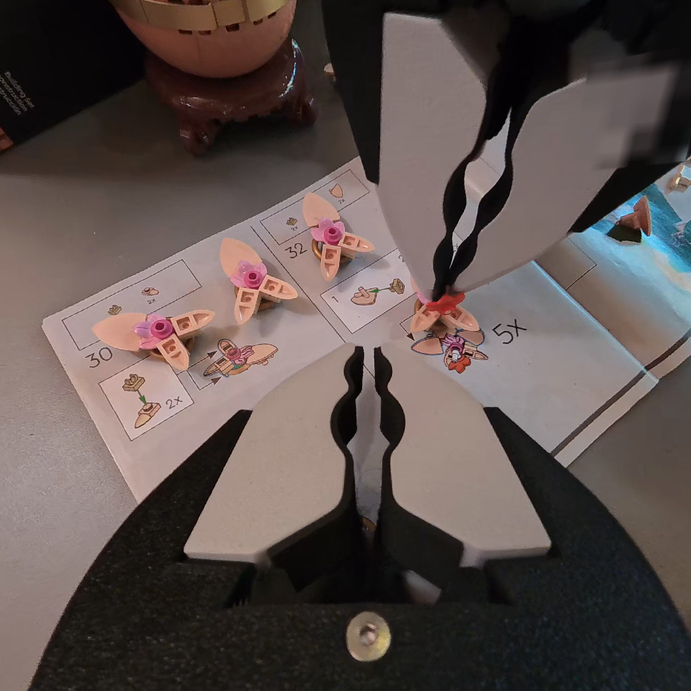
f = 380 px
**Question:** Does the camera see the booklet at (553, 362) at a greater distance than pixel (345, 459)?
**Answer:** yes

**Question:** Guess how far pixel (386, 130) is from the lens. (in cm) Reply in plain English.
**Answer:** The range from the camera to pixel (386, 130) is 10.4 centimeters.

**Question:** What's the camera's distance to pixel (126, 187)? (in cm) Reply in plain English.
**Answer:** Seen from the camera, pixel (126, 187) lies at a depth of 20.2 centimeters.

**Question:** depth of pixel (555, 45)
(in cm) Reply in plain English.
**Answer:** The distance between the lens and pixel (555, 45) is 8.9 centimeters.

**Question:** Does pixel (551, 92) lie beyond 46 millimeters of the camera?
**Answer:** yes

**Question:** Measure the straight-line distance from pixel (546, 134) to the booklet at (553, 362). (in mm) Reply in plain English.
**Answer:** Going straight from pixel (546, 134) to the booklet at (553, 362) covers 101 millimeters.

